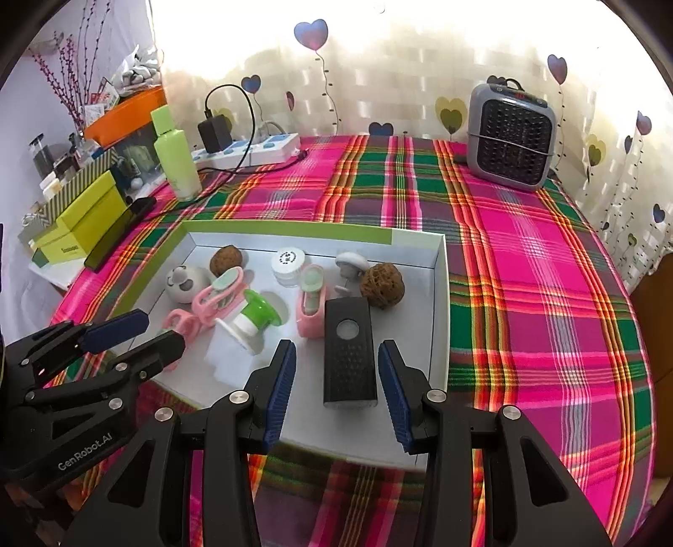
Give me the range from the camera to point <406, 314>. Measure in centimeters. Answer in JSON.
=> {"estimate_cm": 16.9}
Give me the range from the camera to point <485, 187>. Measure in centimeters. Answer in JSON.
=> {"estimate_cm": 27.1}
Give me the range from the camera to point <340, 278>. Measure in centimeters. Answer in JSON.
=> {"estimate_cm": 19.4}
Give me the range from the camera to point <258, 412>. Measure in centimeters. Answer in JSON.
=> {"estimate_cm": 7.0}
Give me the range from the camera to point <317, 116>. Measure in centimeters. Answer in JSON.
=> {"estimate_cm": 42.5}
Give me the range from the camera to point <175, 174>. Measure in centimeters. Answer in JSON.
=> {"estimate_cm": 29.7}
